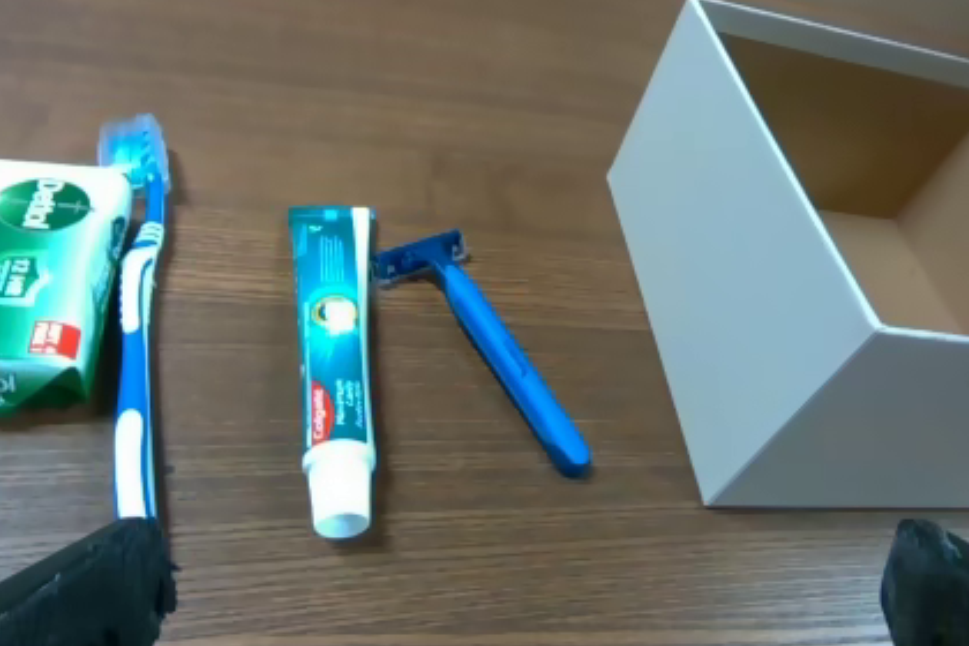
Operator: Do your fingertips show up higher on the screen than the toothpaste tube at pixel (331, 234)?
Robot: No
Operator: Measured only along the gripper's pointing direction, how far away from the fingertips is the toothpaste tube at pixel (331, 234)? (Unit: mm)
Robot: About 197 mm
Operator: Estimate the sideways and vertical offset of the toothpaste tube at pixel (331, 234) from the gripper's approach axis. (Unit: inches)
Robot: Left 3.0 in, down 1.4 in
